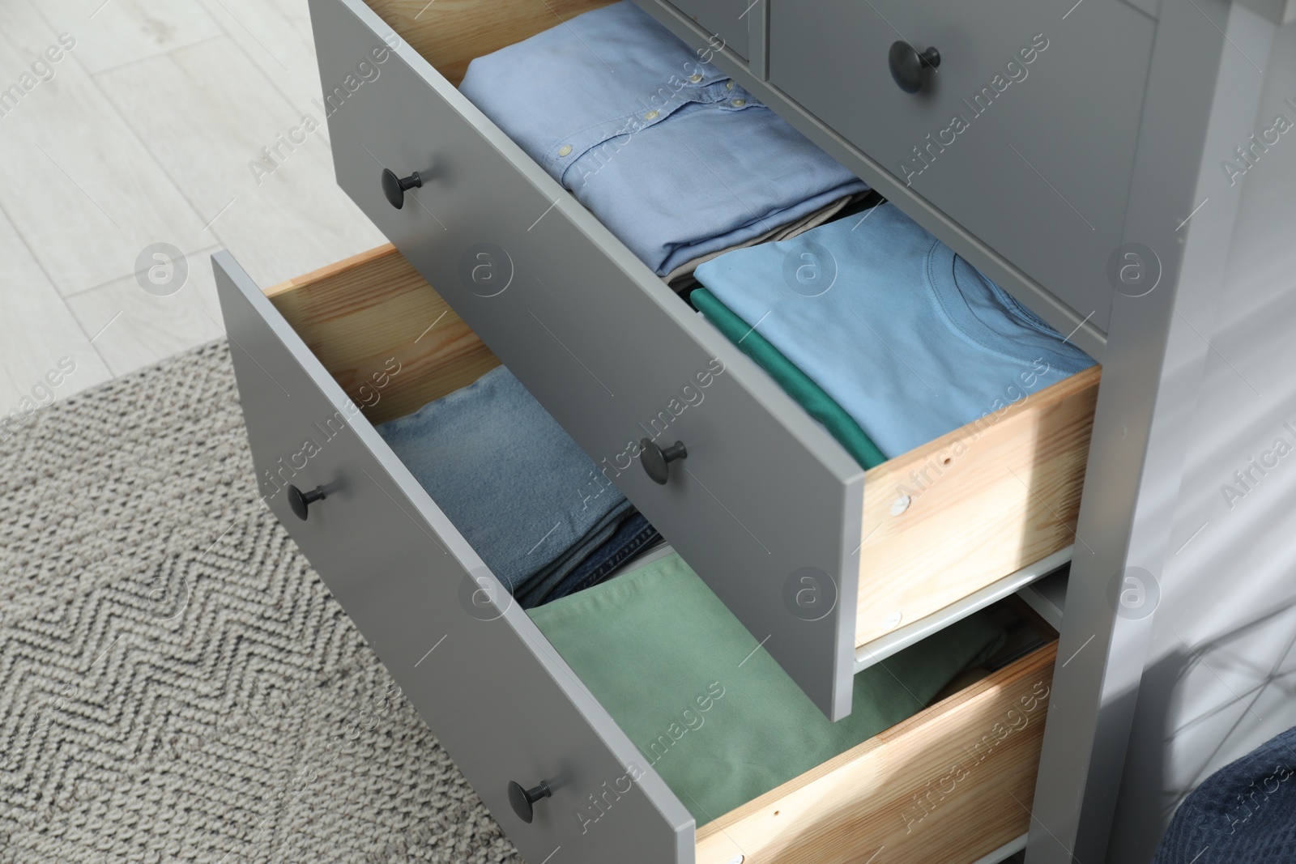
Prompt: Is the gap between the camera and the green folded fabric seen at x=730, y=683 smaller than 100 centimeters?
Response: No

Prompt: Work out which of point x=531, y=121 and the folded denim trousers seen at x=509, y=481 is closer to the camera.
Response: point x=531, y=121

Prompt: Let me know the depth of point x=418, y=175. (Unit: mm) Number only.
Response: 1996

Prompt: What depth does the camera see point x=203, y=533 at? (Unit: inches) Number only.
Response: 97.1

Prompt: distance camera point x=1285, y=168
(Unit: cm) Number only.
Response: 146.6

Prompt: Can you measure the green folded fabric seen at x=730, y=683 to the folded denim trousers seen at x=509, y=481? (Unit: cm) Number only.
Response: 36.2

